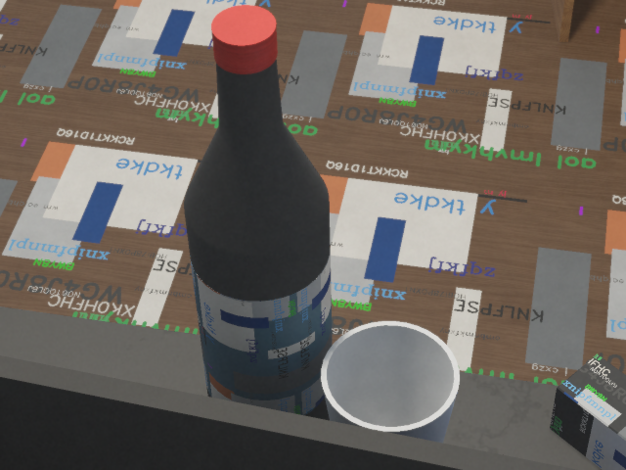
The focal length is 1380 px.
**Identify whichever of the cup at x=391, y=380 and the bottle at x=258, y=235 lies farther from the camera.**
the cup

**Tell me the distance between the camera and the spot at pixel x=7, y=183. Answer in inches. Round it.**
76 in

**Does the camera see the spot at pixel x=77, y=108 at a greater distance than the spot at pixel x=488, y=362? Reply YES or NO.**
YES

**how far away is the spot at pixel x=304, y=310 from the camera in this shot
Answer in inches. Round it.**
29 in

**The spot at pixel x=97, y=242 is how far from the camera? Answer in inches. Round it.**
73 in

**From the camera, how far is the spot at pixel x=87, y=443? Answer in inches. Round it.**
30 in

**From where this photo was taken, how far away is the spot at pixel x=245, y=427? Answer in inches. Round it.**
28 in

